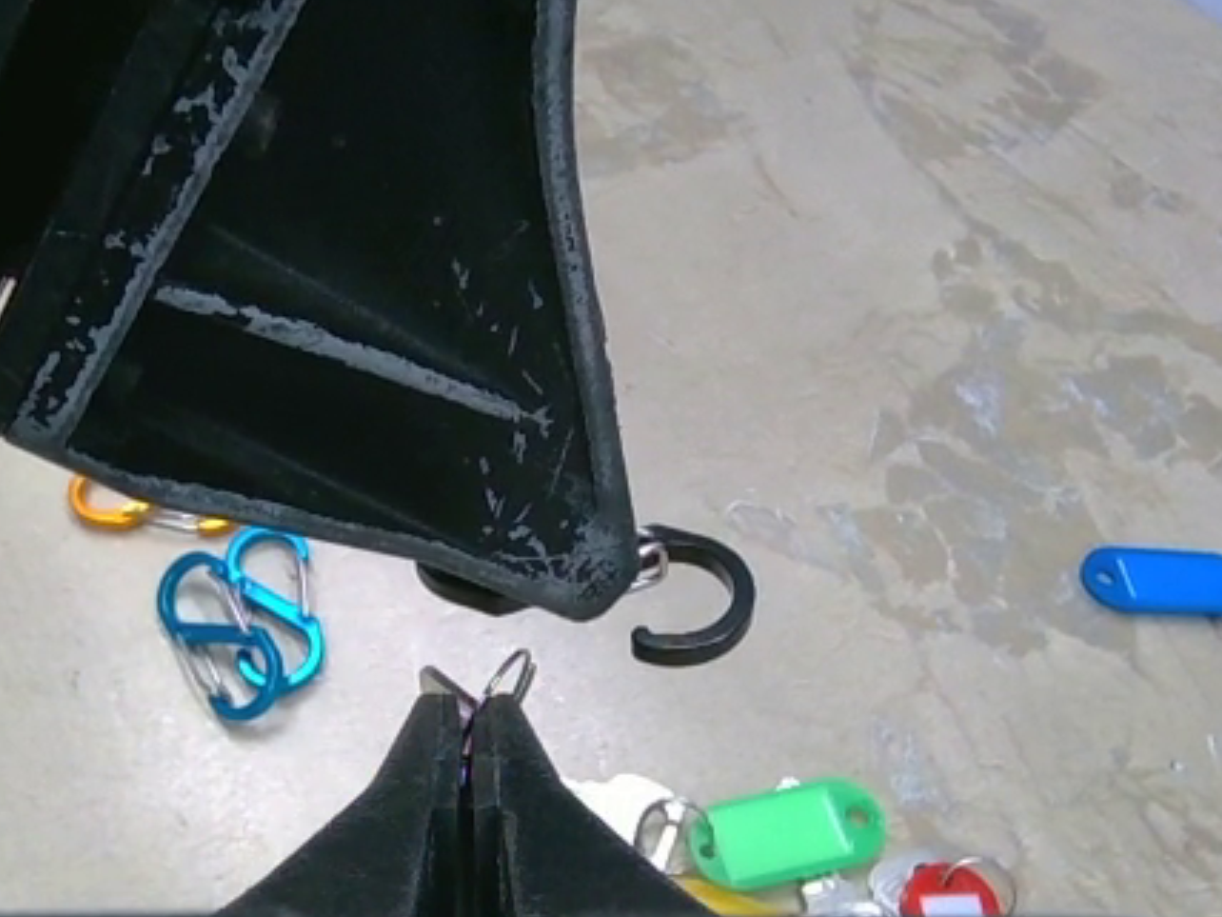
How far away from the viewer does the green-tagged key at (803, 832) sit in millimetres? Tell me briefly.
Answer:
The distance between the lens and the green-tagged key at (803, 832) is 268 millimetres.
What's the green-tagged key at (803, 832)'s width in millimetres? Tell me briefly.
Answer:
The true width of the green-tagged key at (803, 832) is 21 millimetres.
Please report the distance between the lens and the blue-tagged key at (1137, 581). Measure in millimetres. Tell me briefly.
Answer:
Seen from the camera, the blue-tagged key at (1137, 581) lies at a depth of 308 millimetres.
